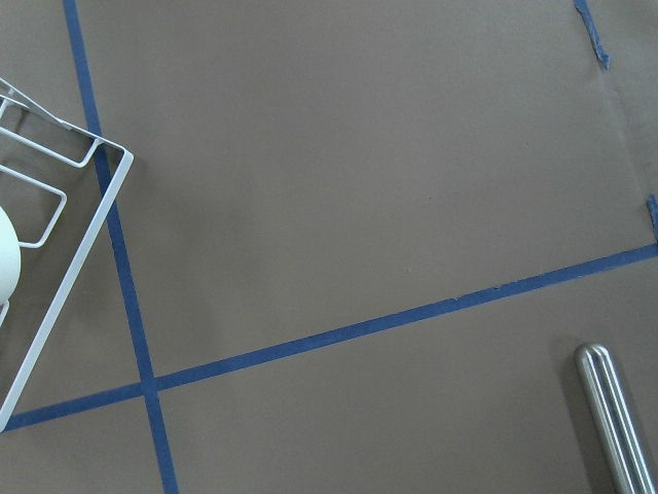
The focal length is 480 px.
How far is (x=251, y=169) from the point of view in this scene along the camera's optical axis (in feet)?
1.214

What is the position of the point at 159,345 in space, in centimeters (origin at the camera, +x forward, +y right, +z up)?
(35.2, -12.5, -7.0)

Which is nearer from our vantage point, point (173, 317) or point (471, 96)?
point (173, 317)

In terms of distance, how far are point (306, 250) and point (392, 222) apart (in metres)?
0.069

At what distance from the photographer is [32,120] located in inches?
14.67

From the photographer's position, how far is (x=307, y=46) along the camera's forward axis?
0.383 metres

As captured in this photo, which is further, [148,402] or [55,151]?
[55,151]

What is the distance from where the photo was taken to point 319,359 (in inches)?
13.86

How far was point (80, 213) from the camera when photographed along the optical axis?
364mm

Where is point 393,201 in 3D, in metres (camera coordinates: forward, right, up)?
(0.368, 0.049, 0.037)

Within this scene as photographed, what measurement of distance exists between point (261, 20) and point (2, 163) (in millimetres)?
232

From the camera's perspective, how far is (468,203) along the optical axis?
368 millimetres

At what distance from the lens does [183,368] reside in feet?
1.150

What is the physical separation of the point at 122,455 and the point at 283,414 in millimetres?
118

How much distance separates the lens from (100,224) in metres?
0.363

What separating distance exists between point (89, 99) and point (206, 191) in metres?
0.120

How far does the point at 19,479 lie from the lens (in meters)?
0.340

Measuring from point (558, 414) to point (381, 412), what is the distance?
0.129 m

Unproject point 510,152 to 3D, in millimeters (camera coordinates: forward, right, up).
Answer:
(374, 141, 76)

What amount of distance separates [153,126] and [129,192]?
5.6 cm
